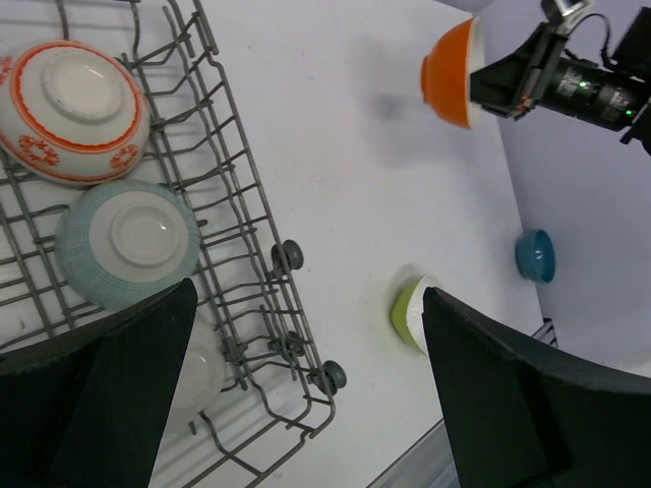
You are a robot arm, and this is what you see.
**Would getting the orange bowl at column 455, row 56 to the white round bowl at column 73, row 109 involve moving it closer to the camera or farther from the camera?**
Closer

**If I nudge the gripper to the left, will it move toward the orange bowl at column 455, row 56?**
No

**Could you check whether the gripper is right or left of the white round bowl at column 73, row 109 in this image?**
Right

